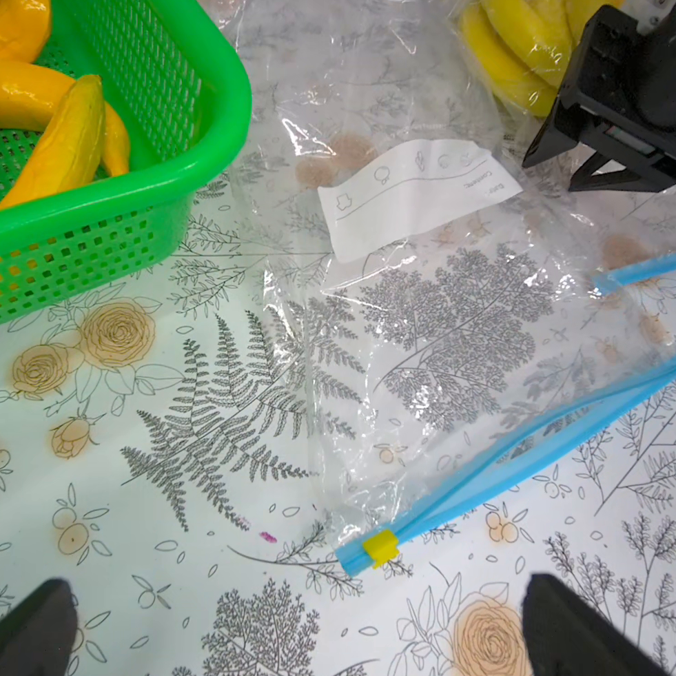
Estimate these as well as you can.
<question>Which side of the photo, top or bottom, should a crop start from so that the blue zip strip seen at (466, 491) disappears before the white label seen at (430, 181)?</question>
<answer>bottom</answer>
<question>Imagine wiping the image blank with a sideways stroke beginning at the right border. Does the blue zip strip seen at (466, 491) vanish ahead of the centre point?</question>
<answer>yes</answer>
